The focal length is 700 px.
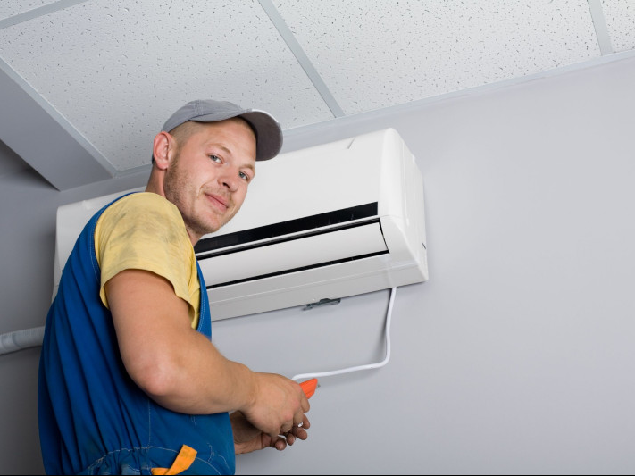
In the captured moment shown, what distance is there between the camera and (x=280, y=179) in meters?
1.62

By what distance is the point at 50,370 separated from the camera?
1.07m

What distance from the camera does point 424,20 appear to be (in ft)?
5.18

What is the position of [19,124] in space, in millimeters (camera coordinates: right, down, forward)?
(-808, -307, 1892)

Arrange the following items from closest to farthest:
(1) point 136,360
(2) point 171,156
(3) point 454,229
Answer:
(1) point 136,360
(2) point 171,156
(3) point 454,229

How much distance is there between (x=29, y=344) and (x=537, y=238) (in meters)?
1.33

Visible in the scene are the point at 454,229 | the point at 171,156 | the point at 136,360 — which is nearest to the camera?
the point at 136,360

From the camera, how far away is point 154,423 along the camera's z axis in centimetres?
98

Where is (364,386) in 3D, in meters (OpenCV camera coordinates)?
(0.11, 0.34, 1.59)

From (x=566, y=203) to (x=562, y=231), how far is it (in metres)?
0.07

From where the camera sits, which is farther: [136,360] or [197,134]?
[197,134]

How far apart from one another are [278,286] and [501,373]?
1.74 ft

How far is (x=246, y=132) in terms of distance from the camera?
1.50 metres

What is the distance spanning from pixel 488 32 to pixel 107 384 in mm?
1149

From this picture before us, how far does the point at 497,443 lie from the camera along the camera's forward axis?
4.74ft

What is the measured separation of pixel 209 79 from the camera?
175 centimetres

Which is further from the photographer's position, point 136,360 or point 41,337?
point 41,337

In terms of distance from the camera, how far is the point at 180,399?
92 cm

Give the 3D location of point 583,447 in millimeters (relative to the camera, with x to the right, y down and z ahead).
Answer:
(522, 411, 1386)

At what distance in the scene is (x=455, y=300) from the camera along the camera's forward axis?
1.60 metres

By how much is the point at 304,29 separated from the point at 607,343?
0.94 metres

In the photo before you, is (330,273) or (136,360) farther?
(330,273)

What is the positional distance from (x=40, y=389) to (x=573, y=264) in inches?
43.4
